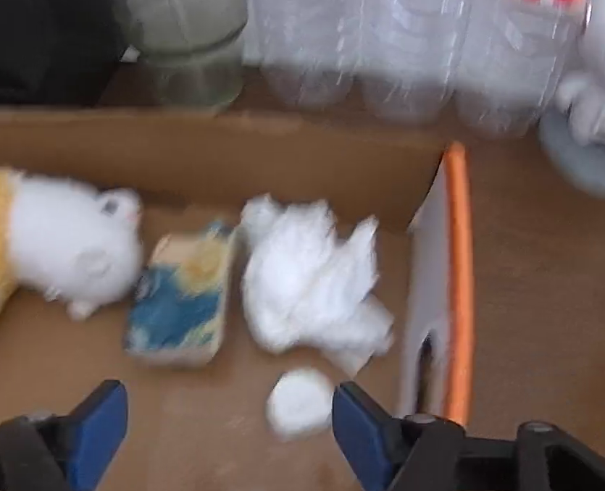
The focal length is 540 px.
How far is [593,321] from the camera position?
26.2cm

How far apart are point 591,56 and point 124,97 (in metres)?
0.299

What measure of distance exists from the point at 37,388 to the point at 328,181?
7.03 inches

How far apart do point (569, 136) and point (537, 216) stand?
69mm

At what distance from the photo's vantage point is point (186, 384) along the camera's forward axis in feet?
0.796

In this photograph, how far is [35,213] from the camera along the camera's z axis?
0.236 m

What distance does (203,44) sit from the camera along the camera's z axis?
29.3cm

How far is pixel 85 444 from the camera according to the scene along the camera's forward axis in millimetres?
92

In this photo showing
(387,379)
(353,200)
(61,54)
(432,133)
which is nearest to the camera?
(387,379)

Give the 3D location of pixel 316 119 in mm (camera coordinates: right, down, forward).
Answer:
(10, -80, 337)

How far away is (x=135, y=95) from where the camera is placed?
1.148 ft

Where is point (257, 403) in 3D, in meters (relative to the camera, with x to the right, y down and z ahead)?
(-0.020, 0.072, 0.239)

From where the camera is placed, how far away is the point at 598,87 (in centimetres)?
28.0

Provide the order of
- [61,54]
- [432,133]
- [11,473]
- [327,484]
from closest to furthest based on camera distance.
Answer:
[11,473] → [327,484] → [61,54] → [432,133]

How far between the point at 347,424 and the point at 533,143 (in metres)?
0.275

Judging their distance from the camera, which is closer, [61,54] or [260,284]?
[260,284]

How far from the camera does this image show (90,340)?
25.4cm

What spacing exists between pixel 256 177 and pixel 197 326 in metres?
0.080

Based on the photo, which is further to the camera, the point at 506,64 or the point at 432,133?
the point at 432,133

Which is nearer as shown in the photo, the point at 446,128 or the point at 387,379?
the point at 387,379

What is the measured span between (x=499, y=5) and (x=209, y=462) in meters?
0.267

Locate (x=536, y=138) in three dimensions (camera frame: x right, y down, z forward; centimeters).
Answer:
(15.7, -7.1, 33.0)

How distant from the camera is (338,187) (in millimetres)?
264
